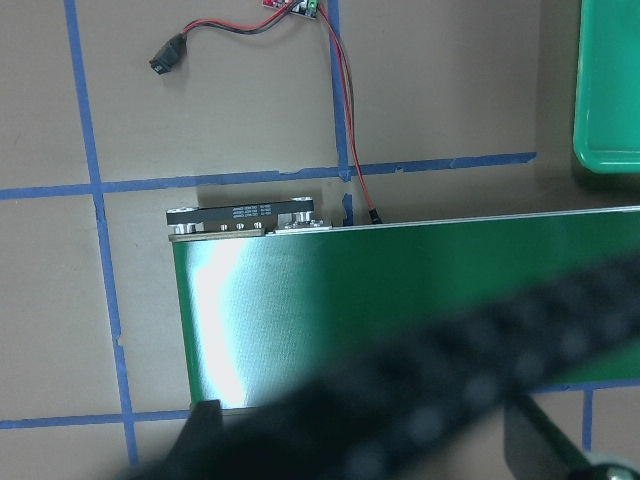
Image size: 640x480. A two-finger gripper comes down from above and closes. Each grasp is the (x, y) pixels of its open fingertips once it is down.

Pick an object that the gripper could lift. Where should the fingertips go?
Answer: [[154, 41], [188, 68]]

